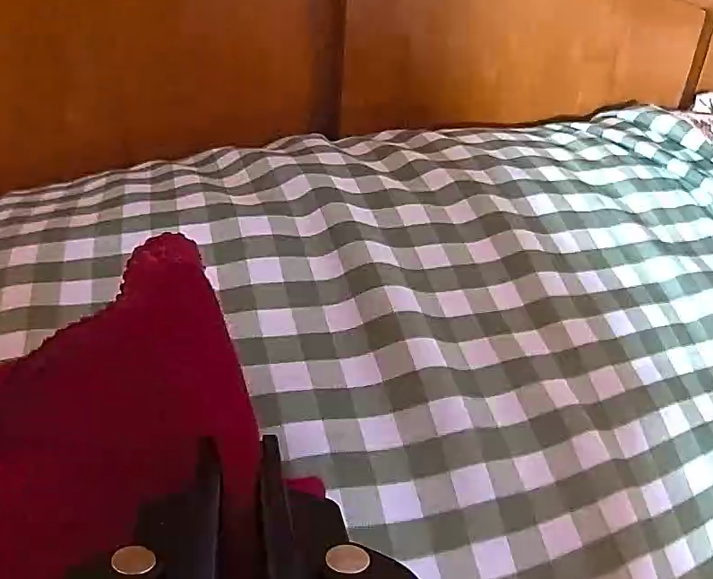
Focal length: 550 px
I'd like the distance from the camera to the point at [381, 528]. 6.8 in
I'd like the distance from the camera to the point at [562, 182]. 13.0 in
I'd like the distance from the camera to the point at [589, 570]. 6.7 in
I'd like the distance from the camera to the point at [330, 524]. 3.3 in
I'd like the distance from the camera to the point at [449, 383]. 8.5 in
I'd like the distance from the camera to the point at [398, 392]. 8.3 in
